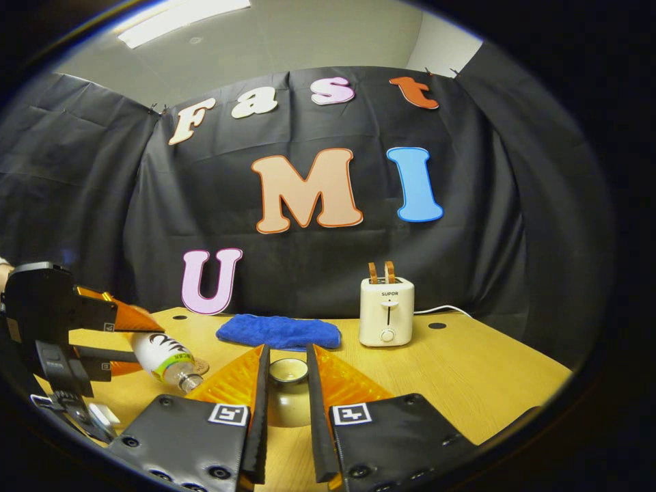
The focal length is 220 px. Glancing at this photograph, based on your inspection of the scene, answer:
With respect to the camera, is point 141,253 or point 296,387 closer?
point 296,387

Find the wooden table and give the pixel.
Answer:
(467,362)

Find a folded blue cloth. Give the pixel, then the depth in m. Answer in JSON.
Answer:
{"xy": [279, 331], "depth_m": 0.513}

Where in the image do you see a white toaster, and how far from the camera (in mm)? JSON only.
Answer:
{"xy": [386, 311], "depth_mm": 442}

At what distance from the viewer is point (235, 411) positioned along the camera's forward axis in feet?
0.173

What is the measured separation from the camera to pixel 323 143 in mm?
764

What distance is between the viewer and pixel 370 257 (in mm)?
715

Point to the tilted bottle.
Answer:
(163, 355)

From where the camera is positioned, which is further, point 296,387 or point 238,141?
point 238,141

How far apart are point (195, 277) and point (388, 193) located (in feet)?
2.722

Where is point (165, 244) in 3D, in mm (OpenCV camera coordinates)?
(-747, -10, 815)

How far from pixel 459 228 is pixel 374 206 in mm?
308

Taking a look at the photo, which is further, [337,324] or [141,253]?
[141,253]

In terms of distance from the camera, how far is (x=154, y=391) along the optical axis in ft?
0.637

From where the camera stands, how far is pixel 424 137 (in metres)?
0.698

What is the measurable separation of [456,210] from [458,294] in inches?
12.53

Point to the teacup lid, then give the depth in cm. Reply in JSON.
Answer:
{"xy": [288, 372], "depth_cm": 11.3}

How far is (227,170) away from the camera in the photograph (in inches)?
31.50

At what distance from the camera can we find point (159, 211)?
83.5 cm

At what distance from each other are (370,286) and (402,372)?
22.4 cm

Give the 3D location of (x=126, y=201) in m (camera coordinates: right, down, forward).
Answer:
(-1.091, -0.296, 0.798)

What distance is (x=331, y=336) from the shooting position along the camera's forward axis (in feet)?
1.561
